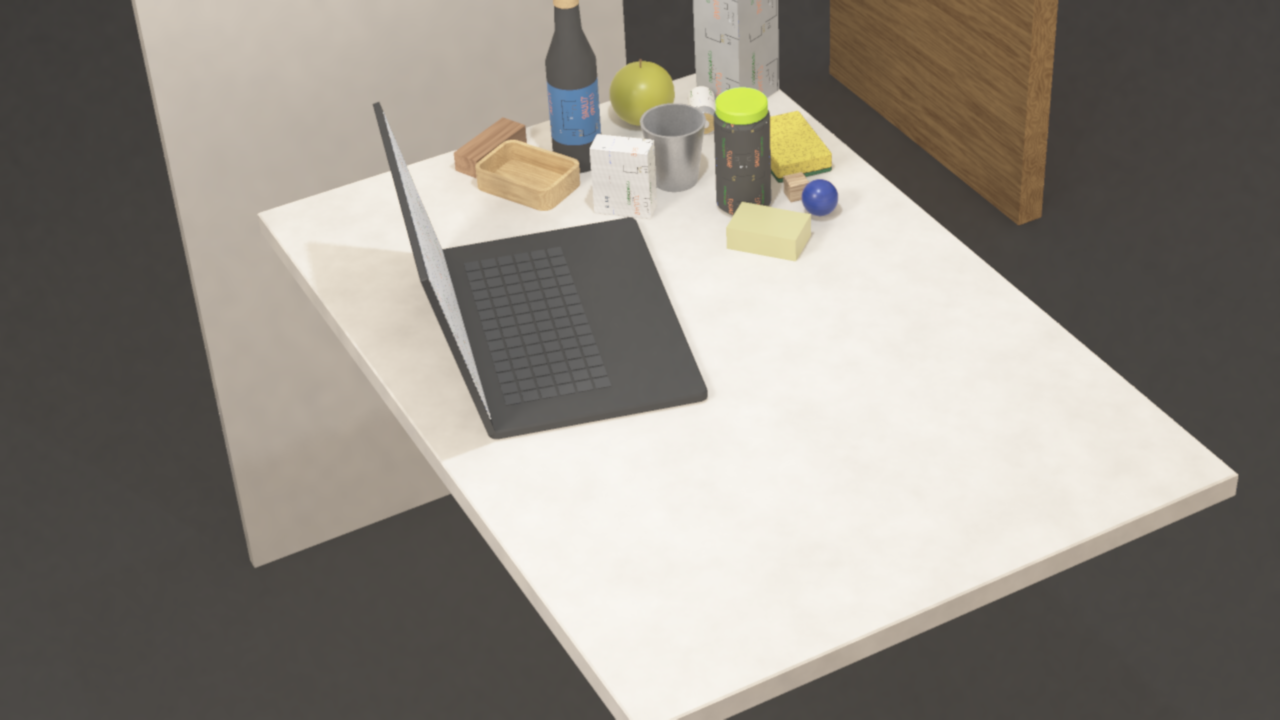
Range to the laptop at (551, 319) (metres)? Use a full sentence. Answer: The depth of the laptop at (551, 319) is 2.38 m.
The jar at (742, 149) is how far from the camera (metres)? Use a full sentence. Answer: Measured from the camera, the jar at (742, 149) is 2.48 m away.
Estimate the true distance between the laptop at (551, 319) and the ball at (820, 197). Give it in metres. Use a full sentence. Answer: The laptop at (551, 319) and the ball at (820, 197) sit about 0.35 m from each other.
